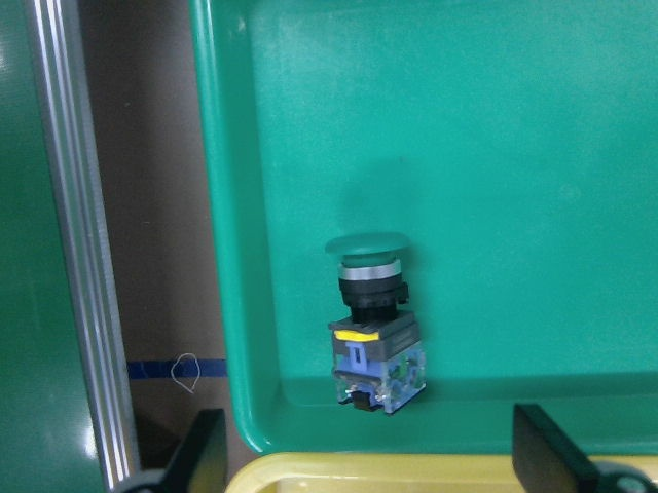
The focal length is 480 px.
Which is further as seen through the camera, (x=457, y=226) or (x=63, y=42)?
(x=457, y=226)

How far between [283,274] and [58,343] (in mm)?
102

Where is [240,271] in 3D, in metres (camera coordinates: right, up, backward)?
(-0.042, -0.012, -0.223)

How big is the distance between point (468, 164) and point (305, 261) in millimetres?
91

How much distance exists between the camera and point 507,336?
9.46 inches

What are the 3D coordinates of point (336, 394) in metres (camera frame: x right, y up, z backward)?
(0.003, -0.078, -0.251)

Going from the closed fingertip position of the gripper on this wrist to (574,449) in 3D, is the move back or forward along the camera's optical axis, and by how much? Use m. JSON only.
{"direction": "back", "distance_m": 0.043}

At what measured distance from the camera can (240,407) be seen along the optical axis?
0.758 feet

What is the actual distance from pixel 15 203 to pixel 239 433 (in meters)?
0.14

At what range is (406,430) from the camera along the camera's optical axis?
237mm

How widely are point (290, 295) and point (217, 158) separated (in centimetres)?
7.7

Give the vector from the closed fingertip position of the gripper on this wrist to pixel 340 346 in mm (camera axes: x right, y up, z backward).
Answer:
(-7, 11, -61)

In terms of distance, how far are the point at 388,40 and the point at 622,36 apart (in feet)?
0.34

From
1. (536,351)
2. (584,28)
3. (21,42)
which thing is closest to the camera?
(21,42)

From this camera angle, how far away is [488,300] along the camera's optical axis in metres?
0.24

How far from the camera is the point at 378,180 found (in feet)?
0.76

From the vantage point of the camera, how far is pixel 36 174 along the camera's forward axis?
0.567ft

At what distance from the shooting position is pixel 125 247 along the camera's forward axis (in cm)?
24.6

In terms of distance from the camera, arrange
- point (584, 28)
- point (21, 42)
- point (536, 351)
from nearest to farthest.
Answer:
point (21, 42), point (584, 28), point (536, 351)

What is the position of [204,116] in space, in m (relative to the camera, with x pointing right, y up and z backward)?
(-0.056, 0.057, -0.209)

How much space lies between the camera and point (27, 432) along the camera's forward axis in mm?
192

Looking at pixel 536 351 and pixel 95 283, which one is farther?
pixel 536 351

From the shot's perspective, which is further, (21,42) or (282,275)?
(282,275)

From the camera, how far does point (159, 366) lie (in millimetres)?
256

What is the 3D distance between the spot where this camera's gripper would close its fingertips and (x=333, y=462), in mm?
84

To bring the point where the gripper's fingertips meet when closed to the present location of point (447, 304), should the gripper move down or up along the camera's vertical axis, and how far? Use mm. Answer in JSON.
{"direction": "up", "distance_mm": 29}
